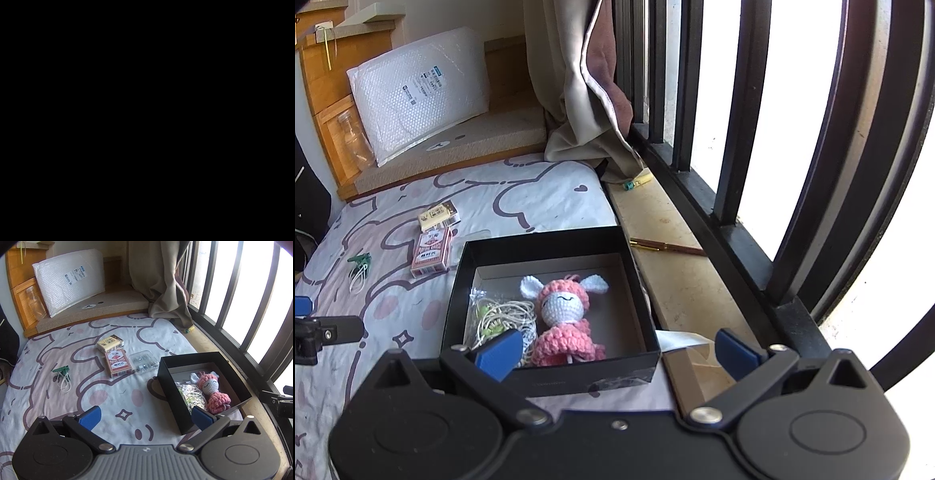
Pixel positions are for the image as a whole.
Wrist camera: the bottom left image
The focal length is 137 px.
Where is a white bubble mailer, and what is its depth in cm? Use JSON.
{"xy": [71, 280], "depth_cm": 49.3}
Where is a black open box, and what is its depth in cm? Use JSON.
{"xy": [166, 378], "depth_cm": 31.1}
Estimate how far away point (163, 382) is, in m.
0.333
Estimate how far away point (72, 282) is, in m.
0.499
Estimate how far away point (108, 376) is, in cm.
36.0
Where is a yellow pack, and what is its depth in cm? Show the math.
Location: (110, 343)
Edge pixels: (99, 349), (121, 338)
Size in pixels = sqrt((121 - 99)^2 + (349 - 338)^2) = 25 px
Real size: about 8.0 cm
Distance from the camera = focal length * real size / size in pixels = 137 * 8.0 / 25 = 43.8 cm
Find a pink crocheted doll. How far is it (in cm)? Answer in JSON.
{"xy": [213, 390], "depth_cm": 30.6}
